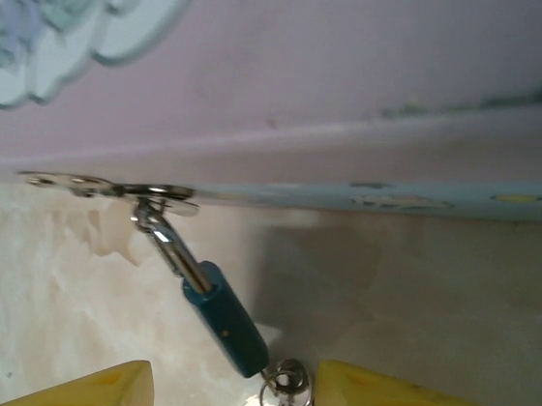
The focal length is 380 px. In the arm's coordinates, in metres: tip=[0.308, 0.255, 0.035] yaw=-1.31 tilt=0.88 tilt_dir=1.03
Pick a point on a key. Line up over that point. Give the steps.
Key: pixel (287, 388)
Spot straight below the gripper: (249, 375)
Gap right in the image: about 0.002 m
Gap up in the image: about -0.006 m
Image right, in the arm's axes = (cos(yaw), sin(yaw)) = (cos(-1.31), sin(-1.31)) = (0.258, -0.966)
Image up, in the arm's axes = (-sin(yaw), cos(yaw)) = (0.966, 0.258)
Move = gap right * image right + gap up * image up = 0.002 * (0.258, -0.966) + (-0.006) * (0.966, 0.258) = (-0.005, -0.003) m
Goal = tip + move = (0.308, 0.255) + (-0.005, -0.003) = (0.303, 0.252) m
Length of the move = sqrt((-0.005)^2 + (-0.003)^2) = 0.006 m
Lined up already (within 0.02 m)? 0.006 < 0.02, so yes
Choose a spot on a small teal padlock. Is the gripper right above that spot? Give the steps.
Small teal padlock: pixel (225, 324)
Spot straight below the gripper: (249, 375)
Gap right in the image: about 0.001 m
Gap up in the image: about 0.014 m
Image right, in the arm's axes = (cos(yaw), sin(yaw)) = (cos(-1.31), sin(-1.31)) = (0.258, -0.966)
Image up, in the arm's axes = (-sin(yaw), cos(yaw)) = (0.966, 0.258)
Move = gap right * image right + gap up * image up = 0.001 * (0.258, -0.966) + 0.014 * (0.966, 0.258) = (0.014, 0.003) m
Goal = tip + move = (0.308, 0.255) + (0.014, 0.003) = (0.322, 0.258) m
Length of the move = sqrt(0.014^2 + 0.003^2) = 0.014 m
Lined up (within 0.02 m)? 0.014 < 0.02, so yes
